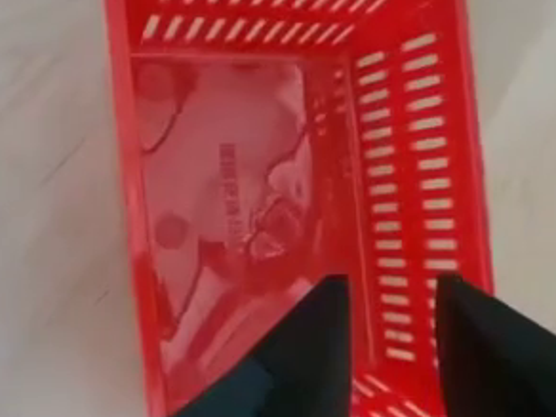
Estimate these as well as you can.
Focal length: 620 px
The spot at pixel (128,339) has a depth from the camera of 8 inches.
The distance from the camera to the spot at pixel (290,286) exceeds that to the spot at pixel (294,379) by 6 inches.
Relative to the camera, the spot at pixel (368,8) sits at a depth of 8 inches.
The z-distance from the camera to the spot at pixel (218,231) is 9 inches.
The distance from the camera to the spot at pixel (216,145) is 9 inches.
